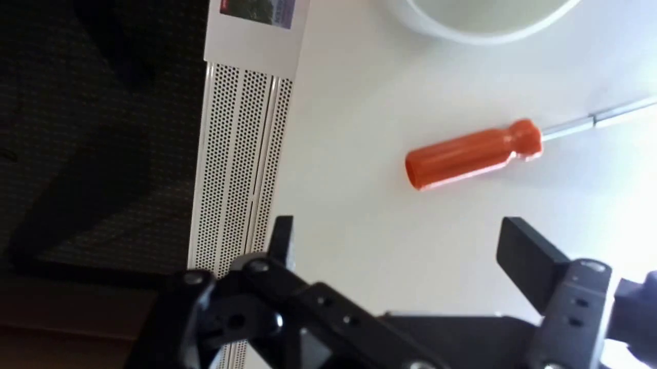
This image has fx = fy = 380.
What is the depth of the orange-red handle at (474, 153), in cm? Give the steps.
Real span ≈ 8.8 cm
Opposite edges: (407, 173), (540, 134)
Span in the image = √((540 - 407)² + (173 - 134)²) = 139 px
Distance from the camera = focal length × real span / span in the image = 380 × 8.8 / 139 = 24.1 cm
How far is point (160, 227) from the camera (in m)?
1.17
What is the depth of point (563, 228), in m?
0.30
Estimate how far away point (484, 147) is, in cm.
24.6
